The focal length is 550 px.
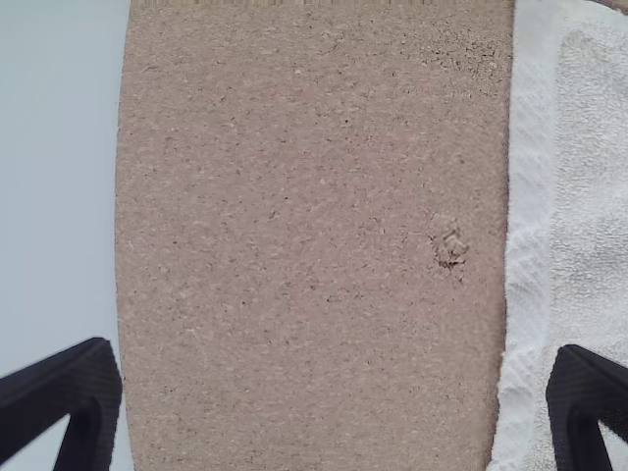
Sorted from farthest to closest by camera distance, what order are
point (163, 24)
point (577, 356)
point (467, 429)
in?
point (467, 429) > point (163, 24) > point (577, 356)

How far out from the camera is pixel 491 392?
195mm

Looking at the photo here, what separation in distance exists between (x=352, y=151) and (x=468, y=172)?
0.041m

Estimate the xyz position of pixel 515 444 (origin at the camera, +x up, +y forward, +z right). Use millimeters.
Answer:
(-82, 198, 73)

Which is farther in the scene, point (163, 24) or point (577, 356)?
point (163, 24)

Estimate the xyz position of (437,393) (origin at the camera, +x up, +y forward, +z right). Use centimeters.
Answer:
(-5.6, 19.4, 3.7)

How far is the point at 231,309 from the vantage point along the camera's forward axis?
0.187 meters

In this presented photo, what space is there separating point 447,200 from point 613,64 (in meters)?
0.095

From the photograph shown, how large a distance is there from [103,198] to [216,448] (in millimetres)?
104

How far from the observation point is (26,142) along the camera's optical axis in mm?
177

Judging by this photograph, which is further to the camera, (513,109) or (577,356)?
(513,109)

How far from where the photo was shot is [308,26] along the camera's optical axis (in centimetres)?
17.7

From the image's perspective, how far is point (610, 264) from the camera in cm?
19.2

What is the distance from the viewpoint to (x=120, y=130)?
0.179 m

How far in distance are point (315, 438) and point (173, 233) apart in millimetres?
92

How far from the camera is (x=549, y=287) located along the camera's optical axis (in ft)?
0.627

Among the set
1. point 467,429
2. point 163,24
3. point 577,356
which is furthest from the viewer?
point 467,429

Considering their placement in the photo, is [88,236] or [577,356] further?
[88,236]

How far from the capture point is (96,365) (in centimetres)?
8.5

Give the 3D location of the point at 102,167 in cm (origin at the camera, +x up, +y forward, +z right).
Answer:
(2.9, 18.0, -8.7)

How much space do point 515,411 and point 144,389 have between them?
0.145 meters

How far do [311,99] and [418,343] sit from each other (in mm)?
94

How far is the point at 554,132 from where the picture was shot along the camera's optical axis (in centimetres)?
18.4
